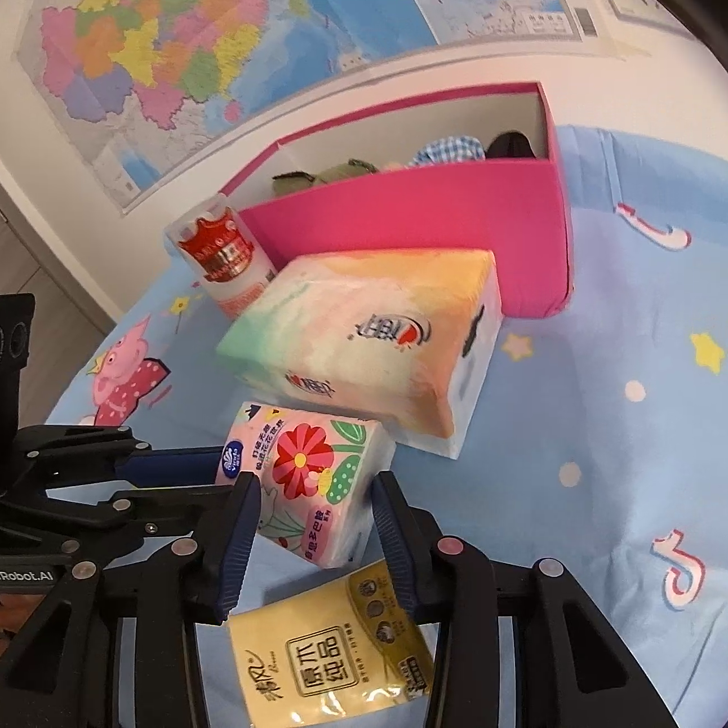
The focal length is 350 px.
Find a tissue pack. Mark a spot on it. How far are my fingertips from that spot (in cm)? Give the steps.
Where the fingertips would meet: pixel (320, 487), depth ≈ 12.9 cm
Tissue pack: pixel (315, 464), depth ≈ 12.1 cm
Forward = object depth - fingertip depth = 12.1 - 12.9 = -0.8 cm
Right of the fingertips ≈ -0.2 cm
Down from the fingertips ≈ -1.1 cm
Distance = √(forward² + right² + down²) = √((-0.8)² + (-0.2)² + (-1.1)²) = 1.4 cm
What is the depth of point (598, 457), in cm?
10.7
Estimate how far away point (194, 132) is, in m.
0.388
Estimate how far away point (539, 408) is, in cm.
13.5
